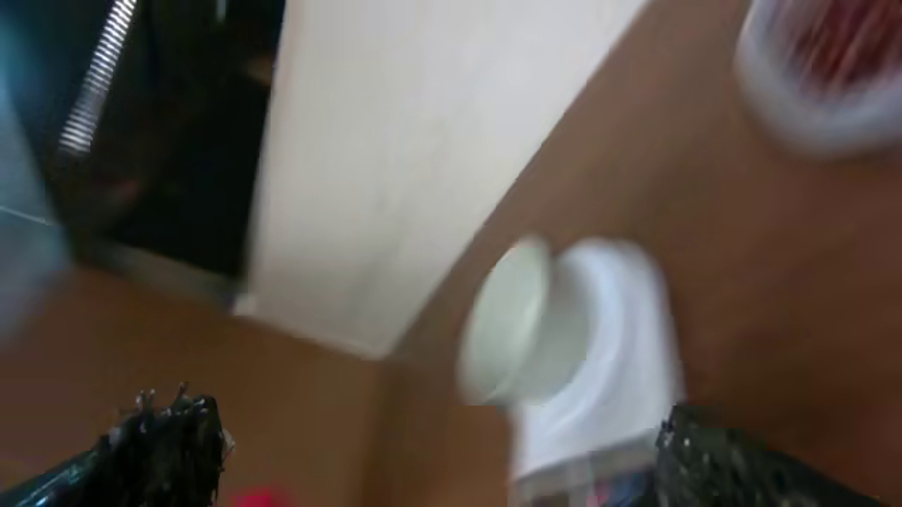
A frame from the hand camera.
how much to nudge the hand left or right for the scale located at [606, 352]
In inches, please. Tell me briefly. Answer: About 3.9 inches right.
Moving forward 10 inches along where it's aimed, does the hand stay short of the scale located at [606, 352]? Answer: No
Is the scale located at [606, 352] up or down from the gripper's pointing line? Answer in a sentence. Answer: It's down.
